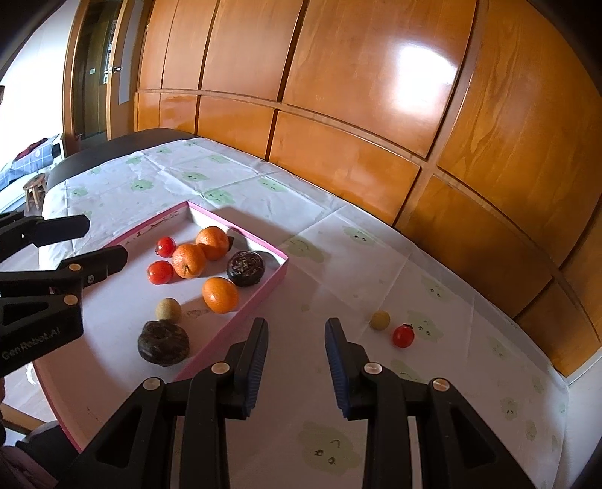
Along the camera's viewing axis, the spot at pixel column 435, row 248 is 0.423 m out.
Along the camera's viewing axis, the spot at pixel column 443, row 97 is 0.270 m out.
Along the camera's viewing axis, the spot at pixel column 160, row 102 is 0.743 m out.
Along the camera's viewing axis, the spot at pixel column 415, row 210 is 0.420 m out.
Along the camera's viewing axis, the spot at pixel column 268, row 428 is 0.159 m out.
